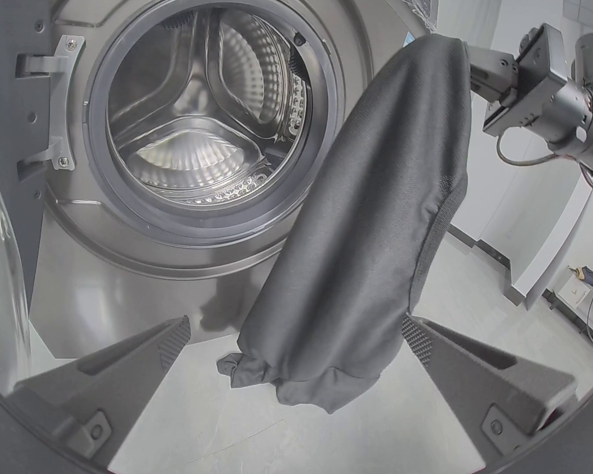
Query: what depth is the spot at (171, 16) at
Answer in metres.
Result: about 0.132m
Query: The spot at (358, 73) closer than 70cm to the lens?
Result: yes
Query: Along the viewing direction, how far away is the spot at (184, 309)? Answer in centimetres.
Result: about 37.2cm
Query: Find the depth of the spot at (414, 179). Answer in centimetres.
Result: about 15.9cm
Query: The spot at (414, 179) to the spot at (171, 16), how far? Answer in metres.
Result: about 0.263m
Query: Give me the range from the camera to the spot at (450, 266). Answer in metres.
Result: about 1.422m
